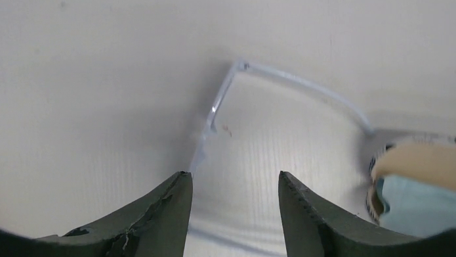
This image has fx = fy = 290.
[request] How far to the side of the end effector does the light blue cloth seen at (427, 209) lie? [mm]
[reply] right by 177 mm
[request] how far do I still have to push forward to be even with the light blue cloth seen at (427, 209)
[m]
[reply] 0.039 m
